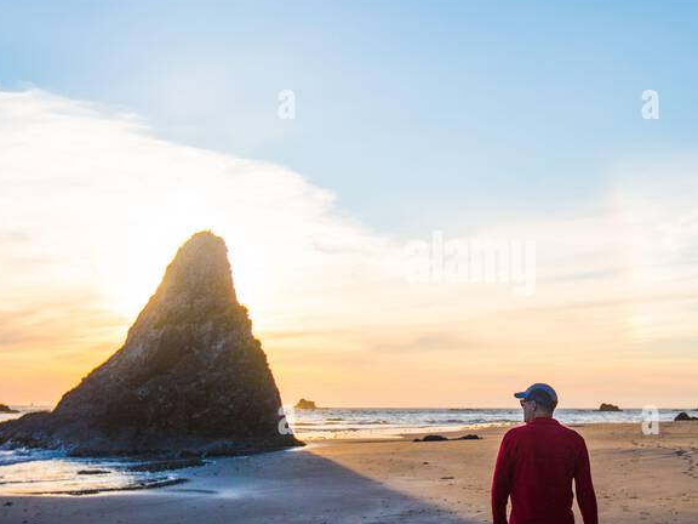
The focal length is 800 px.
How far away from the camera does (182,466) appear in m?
37.7

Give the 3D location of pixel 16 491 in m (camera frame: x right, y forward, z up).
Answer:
(-10.76, 27.80, -7.66)

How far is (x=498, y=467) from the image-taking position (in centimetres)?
752

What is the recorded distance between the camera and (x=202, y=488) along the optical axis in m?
27.0

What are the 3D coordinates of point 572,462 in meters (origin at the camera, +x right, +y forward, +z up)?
(2.12, 7.23, -1.90)

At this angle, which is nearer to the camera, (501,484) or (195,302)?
(501,484)

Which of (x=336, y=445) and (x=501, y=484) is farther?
(x=336, y=445)

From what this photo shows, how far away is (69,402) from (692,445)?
37.4 meters

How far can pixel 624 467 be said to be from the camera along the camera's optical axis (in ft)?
85.3

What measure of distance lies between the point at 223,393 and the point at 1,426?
17.3 meters

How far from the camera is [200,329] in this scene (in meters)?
51.8

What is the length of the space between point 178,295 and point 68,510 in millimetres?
31840

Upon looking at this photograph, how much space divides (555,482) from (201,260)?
159 feet

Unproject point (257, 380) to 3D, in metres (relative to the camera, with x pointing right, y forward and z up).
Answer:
(-5.53, 51.35, -7.56)

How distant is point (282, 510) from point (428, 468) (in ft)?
36.2

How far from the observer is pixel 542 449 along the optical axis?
729 cm

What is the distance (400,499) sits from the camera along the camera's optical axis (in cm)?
2159

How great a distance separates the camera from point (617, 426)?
6536 centimetres

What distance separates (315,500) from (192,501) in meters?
3.48

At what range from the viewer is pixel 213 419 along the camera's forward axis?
4977cm
